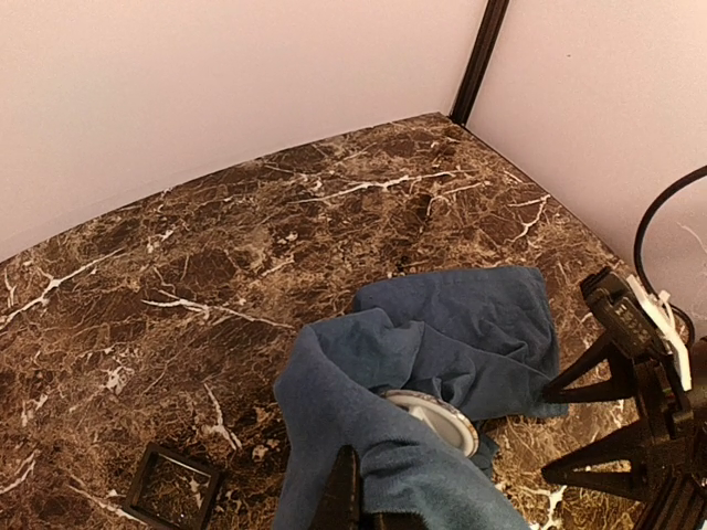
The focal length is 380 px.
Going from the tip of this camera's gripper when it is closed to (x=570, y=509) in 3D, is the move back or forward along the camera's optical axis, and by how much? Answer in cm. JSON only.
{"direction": "back", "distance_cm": 4.5}

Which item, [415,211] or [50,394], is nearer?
[50,394]

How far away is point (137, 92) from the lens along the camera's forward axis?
1.227ft

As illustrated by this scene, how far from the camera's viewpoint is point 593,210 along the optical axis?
60.3 centimetres

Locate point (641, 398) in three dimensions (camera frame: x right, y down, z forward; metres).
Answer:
(0.179, 0.082, 0.173)

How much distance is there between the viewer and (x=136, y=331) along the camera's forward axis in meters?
0.35

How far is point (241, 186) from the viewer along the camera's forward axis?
0.51m

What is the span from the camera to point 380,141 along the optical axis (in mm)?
627

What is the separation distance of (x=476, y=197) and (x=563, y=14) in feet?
1.26

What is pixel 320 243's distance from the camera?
0.46 m

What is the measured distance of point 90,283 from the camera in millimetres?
375

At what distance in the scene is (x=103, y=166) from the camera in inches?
15.98

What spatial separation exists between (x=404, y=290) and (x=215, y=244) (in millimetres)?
229

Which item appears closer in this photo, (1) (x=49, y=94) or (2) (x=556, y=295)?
(1) (x=49, y=94)

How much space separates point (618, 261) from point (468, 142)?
352mm

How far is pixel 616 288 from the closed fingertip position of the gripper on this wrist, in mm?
168

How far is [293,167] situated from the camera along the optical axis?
551mm

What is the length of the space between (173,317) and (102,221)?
0.645 ft

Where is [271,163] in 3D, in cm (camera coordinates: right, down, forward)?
(-11.5, -14.9, 54.8)

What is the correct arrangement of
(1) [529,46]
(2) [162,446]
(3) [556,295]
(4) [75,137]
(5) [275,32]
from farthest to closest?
(1) [529,46] → (3) [556,295] → (5) [275,32] → (4) [75,137] → (2) [162,446]

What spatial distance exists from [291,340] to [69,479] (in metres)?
0.27

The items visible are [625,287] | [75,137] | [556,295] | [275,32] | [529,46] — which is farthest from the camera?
[529,46]

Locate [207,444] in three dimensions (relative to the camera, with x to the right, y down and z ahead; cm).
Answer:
(-12.4, 16.0, 29.4)

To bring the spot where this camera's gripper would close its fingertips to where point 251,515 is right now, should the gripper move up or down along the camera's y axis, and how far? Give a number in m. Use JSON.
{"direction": "down", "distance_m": 0.156}

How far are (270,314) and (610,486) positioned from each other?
0.34m

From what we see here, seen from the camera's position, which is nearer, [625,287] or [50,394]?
[625,287]

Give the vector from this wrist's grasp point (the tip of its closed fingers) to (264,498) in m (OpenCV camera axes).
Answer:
(-0.073, 0.144, 0.180)
